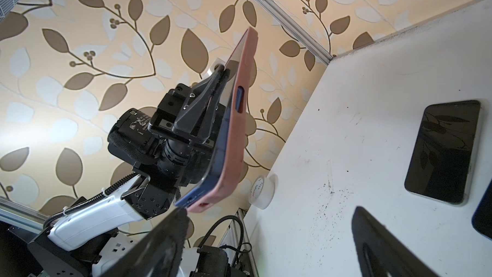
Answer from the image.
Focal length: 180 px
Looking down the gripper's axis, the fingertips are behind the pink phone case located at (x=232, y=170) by 11 mm.
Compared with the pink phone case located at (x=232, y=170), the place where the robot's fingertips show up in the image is lower.
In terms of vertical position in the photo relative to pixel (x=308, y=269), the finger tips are further up.
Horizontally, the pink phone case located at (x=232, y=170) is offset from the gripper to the left.
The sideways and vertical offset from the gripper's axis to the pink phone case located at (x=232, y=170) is 18 mm to the left and 20 mm up.
